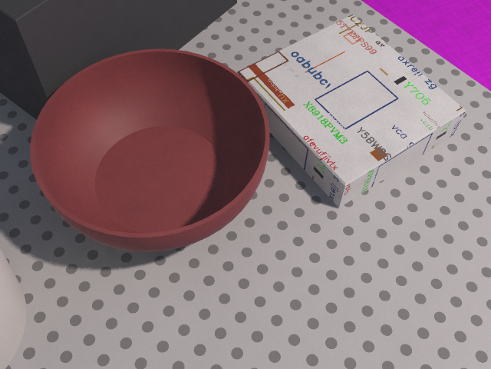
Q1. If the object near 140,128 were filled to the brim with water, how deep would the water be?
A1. About 3.4 centimetres

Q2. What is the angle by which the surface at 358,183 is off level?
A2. About 90°

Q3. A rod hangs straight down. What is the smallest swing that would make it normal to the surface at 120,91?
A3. About 63°

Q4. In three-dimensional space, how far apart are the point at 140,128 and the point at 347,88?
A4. About 10.8 centimetres

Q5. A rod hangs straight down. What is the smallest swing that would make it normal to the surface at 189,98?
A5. About 52°

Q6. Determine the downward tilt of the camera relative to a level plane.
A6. About 57°

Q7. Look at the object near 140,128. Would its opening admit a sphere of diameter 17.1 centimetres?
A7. No

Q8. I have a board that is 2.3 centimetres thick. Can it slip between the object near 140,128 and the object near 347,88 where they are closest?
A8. No

